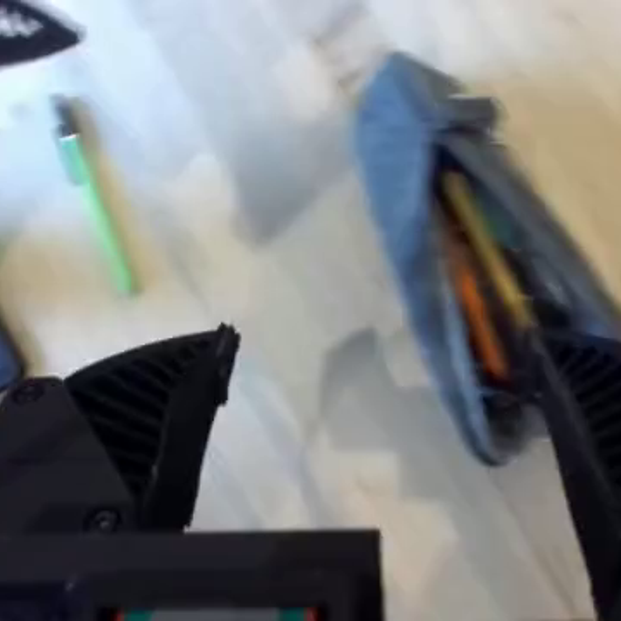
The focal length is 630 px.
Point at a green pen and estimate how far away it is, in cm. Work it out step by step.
Pixel: (73, 152)
Opposite edges: (54, 97), (124, 294)
Apparent span = √((124 - 54)² + (294 - 97)²) = 209 px
Physical span ≈ 14.8 cm
Depth = focal length × physical span / apparent span = 630 × 14.8 / 209 = 44.6 cm
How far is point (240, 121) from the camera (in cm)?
42.7
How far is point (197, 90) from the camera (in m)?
0.43
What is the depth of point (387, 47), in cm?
41.4
